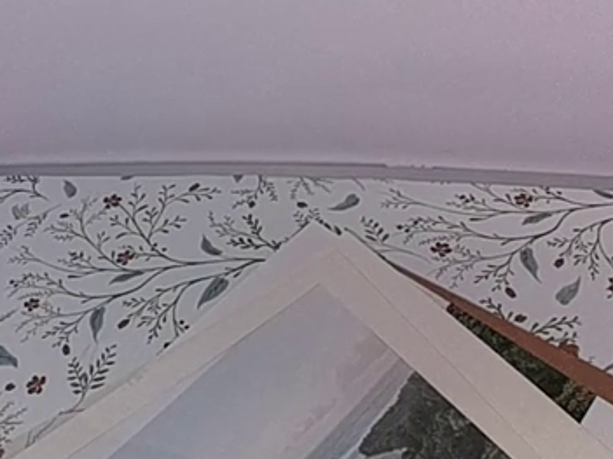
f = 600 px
From where the picture was taken, point 406,452 is about 35.0 centimeters away.
From where the picture was taken, point 367,84 is about 48.7 centimeters away.
From where the picture was taken, point 65,260 is about 49.1 centimeters away.
From where the picture was taken, point 358,49 is about 46.4 centimeters away.
From where the picture was taken, point 388,25 is about 44.4 centimeters away.
From where the picture was taken, point 313,246 is about 46.9 centimeters away.
In camera coordinates, point 156,412 has a depth of 38.4 centimeters.
